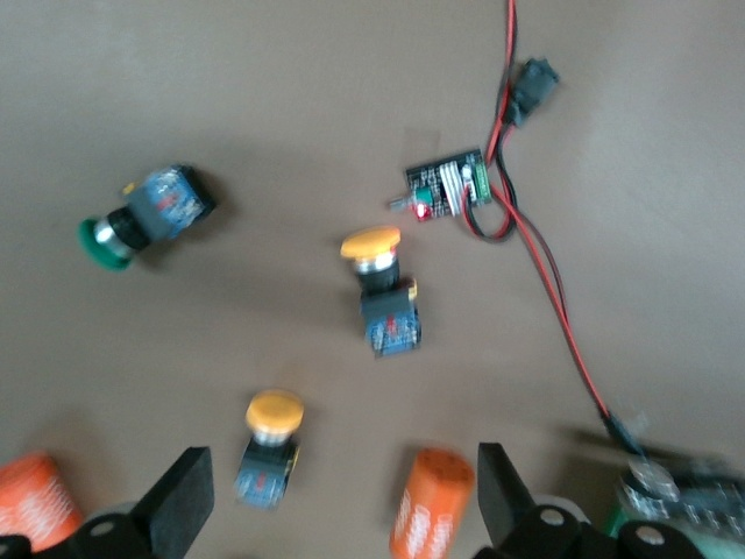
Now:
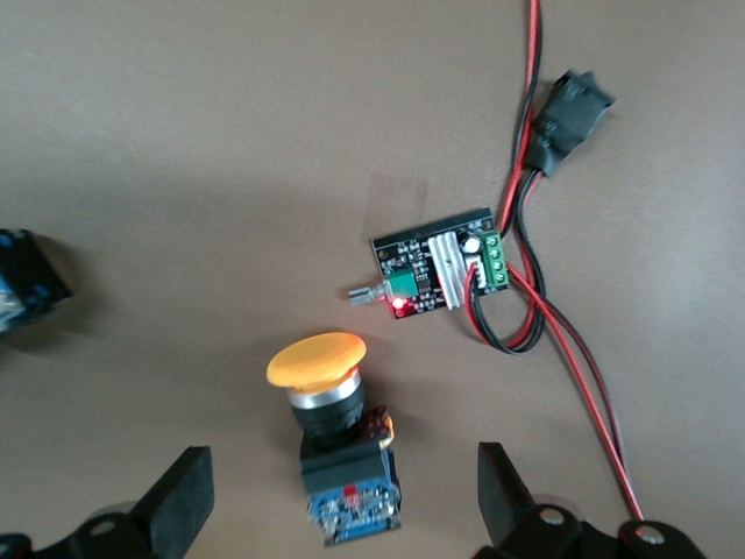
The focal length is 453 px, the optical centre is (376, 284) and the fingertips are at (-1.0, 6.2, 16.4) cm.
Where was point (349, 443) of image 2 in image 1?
[390, 290]
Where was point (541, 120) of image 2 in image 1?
[514, 90]
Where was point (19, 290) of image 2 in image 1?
[198, 199]
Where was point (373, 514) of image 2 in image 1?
[403, 338]
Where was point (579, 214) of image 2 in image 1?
[539, 152]
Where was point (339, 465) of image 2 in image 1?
[384, 303]
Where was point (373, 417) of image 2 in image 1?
[404, 283]
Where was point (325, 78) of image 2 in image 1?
[374, 63]
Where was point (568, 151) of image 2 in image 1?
[531, 111]
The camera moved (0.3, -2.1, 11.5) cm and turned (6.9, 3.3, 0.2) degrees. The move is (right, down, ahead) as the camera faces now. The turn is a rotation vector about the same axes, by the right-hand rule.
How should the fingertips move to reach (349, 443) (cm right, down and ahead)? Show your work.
Same point in image 1: (390, 290)
Lens distortion: small
Without the rotation = (390, 290) rotated by (-6.9, -3.3, -0.2) degrees = (364, 345)
Disparity in y = 345 − 443 = -98 px
Pixels from centre = 345 − 284 = 61 px
Depth = (focal length × move down − pixels from centre × move ahead) ÷ disparity = (453 × (-2.1) − 61 × 11.5) ÷ (-98) = (-951.3 − 701.5) ÷ (-98) = -1652.8 ÷ (-98) = 16.9 cm
Right of the camera = (x − centre x) × depth ÷ focal length = (349 − 376) × 16.9 ÷ 453 = -1.0 cm
Down from the camera = (y − centre y) × depth ÷ focal length = (443 − 284) × 16.9 ÷ 453 = 5.9 cm
Offset = (right, down, depth) − fingertips = (-1.0, 5.9, 16.9) − (-1.0, 6.2, 16.4) = (0.0, -0.3, 0.5) cm
Between the fingers? yes
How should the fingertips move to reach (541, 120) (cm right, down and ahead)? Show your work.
Same point in image 1: (514, 90)
Lens distortion: small
Without the rotation = (514, 90) rotated by (-6.9, -3.3, -0.2) degrees = (480, 154)
Disparity in x = 480 − 541 = -61 px
Pixels from centre = 480 − 376 = 104 px
Depth = (focal length × move right − pixels from centre × move ahead) ÷ disparity = (453 × 0.3 − 104 × 11.5) ÷ (-61) = (135.9 − 1196) ÷ (-61) = -1060.1 ÷ (-61) = 17.4 cm
Right of the camera = (x − centre x) × depth ÷ focal length = (541 − 376) × 17.4 ÷ 453 = 6.3 cm
Down from the camera = (y − centre y) × depth ÷ focal length = (120 − 284) × 17.4 ÷ 453 = -6.3 cm
Offset = (right, down, depth) − fingertips = (6.3, -6.3, 17.4) − (-1.0, 6.2, 16.4) = (7.3, -12.5, 1.0) cm
Between the fingers? no
